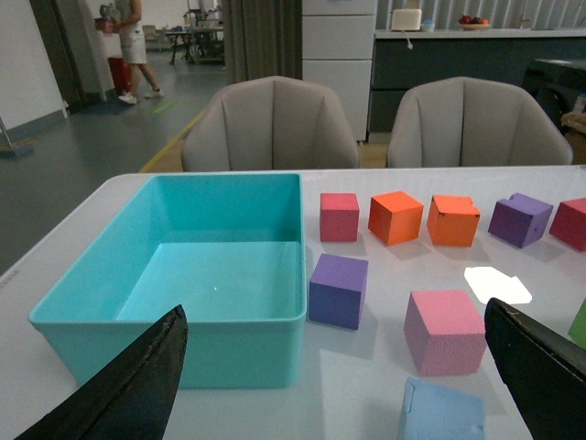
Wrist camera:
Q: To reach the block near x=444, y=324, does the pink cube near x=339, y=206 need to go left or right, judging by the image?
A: Right
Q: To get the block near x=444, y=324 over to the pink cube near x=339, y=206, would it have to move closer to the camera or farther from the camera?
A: Farther
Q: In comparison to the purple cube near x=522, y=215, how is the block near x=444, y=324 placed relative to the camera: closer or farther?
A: Closer
